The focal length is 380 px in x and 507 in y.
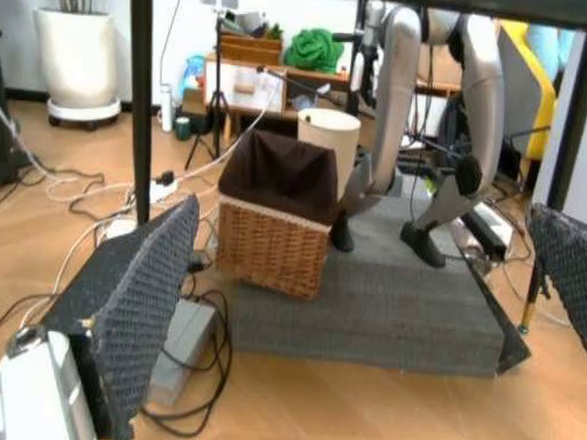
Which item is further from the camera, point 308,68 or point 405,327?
point 308,68

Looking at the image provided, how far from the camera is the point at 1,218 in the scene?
147.7 cm

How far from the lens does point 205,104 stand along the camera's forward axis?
2.32 m

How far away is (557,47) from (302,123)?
1.77 m

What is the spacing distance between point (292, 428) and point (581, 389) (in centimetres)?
85.1

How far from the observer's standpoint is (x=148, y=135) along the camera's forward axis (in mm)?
1002

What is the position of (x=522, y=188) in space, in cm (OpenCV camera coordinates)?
(127.3, -13.0, 198.2)

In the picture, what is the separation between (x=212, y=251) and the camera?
1406mm

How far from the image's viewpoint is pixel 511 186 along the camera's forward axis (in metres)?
2.06

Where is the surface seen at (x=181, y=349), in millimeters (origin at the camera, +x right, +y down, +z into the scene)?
(-280, 245, 980)

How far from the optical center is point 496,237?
1.35 meters

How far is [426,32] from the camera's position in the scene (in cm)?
103.6

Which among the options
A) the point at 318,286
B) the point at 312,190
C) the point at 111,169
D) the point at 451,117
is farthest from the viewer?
the point at 451,117

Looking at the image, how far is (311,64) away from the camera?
2215 millimetres

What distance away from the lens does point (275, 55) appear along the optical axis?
2.19m

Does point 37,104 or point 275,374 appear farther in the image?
point 37,104

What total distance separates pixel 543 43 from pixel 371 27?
1.60 meters

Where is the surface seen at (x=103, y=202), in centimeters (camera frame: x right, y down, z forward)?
(-79.7, -5.7, 164.0)

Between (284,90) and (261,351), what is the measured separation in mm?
1472

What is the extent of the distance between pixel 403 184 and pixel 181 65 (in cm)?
161.7

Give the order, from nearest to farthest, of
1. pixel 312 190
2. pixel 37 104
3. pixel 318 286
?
pixel 318 286, pixel 312 190, pixel 37 104

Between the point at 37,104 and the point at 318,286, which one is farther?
the point at 37,104

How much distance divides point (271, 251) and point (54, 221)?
38.13 inches
